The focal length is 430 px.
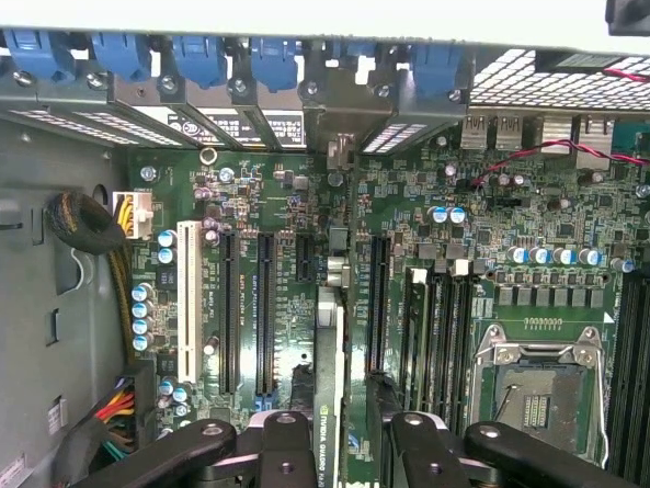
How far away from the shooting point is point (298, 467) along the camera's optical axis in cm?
8.1

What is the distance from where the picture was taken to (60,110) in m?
0.132

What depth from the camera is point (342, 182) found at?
0.233 metres

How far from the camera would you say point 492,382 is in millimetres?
245

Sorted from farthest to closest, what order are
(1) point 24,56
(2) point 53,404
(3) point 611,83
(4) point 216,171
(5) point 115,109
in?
(4) point 216,171 > (2) point 53,404 > (3) point 611,83 > (5) point 115,109 > (1) point 24,56

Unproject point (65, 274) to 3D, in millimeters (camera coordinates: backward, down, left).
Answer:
(-185, 13, 113)

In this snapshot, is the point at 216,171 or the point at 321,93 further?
the point at 216,171

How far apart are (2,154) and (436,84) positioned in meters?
0.144

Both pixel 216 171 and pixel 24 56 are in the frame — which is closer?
pixel 24 56

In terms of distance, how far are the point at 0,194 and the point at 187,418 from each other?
15.5 centimetres

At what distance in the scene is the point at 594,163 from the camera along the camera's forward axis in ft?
0.680

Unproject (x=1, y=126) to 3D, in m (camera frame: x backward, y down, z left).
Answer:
(-0.145, -0.040, 0.110)

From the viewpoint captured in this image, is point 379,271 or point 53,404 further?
point 379,271

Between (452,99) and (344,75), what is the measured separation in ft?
0.102

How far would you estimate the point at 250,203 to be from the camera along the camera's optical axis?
233mm

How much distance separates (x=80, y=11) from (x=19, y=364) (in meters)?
0.136

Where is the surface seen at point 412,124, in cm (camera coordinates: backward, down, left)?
(-13.8, -3.8, -2.8)

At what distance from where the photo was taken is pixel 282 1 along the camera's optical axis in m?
0.080

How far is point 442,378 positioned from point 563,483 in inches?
6.59

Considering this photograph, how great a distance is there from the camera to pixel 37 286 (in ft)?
0.548

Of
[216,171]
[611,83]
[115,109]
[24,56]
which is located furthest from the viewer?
[216,171]

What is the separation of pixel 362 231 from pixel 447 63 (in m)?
0.133

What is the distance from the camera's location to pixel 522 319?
243mm
